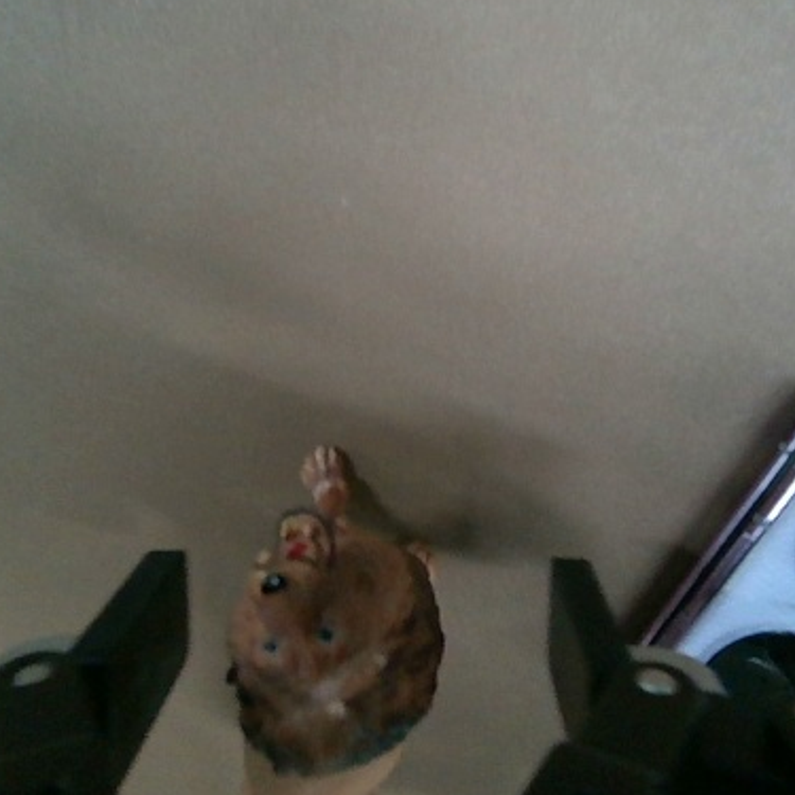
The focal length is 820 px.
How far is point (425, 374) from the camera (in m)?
0.167
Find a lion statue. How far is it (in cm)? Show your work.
Pixel: (336, 647)
Opposite edges: (230, 629), (442, 629)
Apparent size = 442 - 230 = 212 px
Physical size ≈ 3.3 cm
Depth = focal length · physical size / apparent size = 820 · 3.3 / 212 = 12.8 cm
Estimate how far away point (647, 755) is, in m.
0.092
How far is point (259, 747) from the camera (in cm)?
12.4
